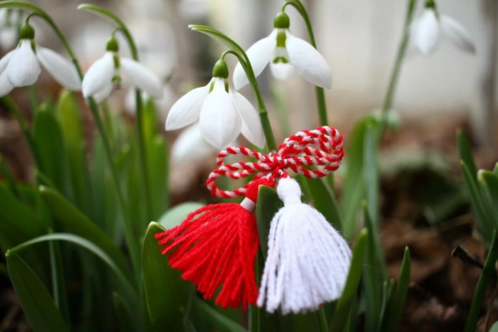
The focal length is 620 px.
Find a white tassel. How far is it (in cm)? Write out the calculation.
Location: (302, 257)
Edge pixels: (295, 180), (303, 311)
Apparent size = sqrt((303 - 295)^2 + (311 - 180)^2) = 131 px
Actual size: about 3.9 cm
Depth = focal length * actual size / apparent size = 620 * 3.9 / 131 = 18.5 cm
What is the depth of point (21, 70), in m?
0.23
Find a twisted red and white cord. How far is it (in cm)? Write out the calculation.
Location: (282, 159)
Edge pixels: (206, 180), (342, 144)
Apparent size = sqrt((342 - 206)^2 + (180 - 144)^2) = 141 px
Actual size: about 4.7 cm
Depth = focal length * actual size / apparent size = 620 * 4.7 / 141 = 20.7 cm
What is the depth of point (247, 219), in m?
0.20
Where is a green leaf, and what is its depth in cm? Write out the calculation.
Location: (91, 249)
Edge pixels: (31, 239), (137, 294)
Apparent size = sqrt((137 - 31)^2 + (294 - 239)^2) = 119 px
Actual size: about 5.1 cm
Depth = focal length * actual size / apparent size = 620 * 5.1 / 119 = 26.6 cm
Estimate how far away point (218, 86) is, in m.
0.21
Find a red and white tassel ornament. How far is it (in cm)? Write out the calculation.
Location: (236, 232)
Edge pixels: (206, 297), (341, 135)
Apparent size = sqrt((341 - 206)^2 + (297 - 135)^2) = 211 px
Actual size: about 6.7 cm
Depth = focal length * actual size / apparent size = 620 * 6.7 / 211 = 19.7 cm
